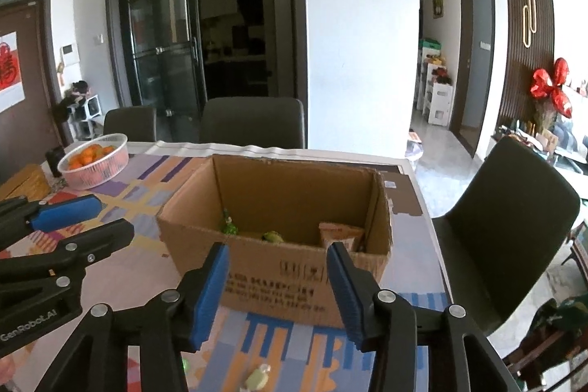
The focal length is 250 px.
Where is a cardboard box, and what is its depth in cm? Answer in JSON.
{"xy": [282, 281], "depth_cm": 22.9}
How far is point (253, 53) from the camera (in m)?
3.210
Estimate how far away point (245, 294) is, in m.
0.265
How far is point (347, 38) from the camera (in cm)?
112.9
